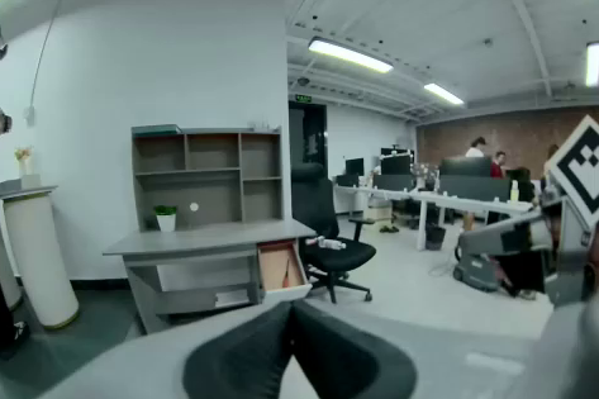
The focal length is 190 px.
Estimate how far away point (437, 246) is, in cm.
227.7
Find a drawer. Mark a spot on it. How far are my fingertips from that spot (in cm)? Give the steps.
Where the fingertips would meet: at (295, 297), depth ≈ 11.0 cm
Drawer: at (284, 281), depth ≈ 92.4 cm
Ahead = object depth − fingertip depth = 92.4 − 11.0 = 81.4 cm
Right of the fingertips ≈ 0.1 cm
Down from the fingertips ≈ 31.2 cm
Total distance = √(ahead² + right² + down²) = √(81.4² + 0.1² + 31.2²) = 87.2 cm
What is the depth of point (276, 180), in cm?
136.8
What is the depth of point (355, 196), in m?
4.531
